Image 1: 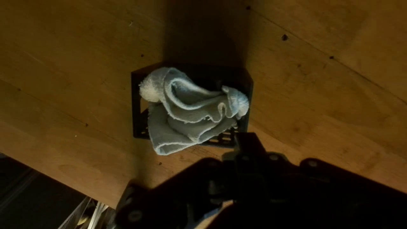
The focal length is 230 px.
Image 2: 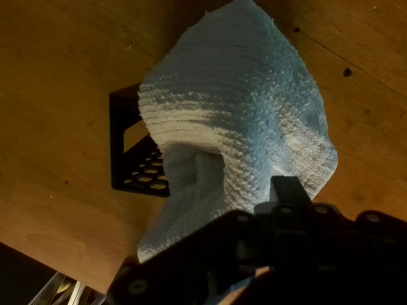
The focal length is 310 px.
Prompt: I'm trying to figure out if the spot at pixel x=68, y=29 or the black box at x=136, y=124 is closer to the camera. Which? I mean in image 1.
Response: black box at x=136, y=124

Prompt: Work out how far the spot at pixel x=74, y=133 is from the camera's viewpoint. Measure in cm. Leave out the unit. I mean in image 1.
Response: 44.4

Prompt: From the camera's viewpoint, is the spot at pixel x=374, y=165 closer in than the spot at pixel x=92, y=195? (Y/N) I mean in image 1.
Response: Y

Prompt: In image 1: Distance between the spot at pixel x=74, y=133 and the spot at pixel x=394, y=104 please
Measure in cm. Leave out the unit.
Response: 54.9

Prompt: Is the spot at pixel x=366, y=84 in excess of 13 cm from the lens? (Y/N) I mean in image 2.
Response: Y

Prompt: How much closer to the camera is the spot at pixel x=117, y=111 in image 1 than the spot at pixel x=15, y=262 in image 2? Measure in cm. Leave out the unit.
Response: 61.5

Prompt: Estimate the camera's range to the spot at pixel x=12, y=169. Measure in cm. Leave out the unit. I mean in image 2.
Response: 44.1

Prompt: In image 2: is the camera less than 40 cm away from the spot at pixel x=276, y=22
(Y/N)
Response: Y

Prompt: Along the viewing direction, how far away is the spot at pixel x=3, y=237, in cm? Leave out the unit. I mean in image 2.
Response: 48.7

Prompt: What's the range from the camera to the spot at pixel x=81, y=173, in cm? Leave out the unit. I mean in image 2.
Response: 42.2

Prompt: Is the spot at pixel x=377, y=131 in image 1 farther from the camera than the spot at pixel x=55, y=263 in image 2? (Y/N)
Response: N

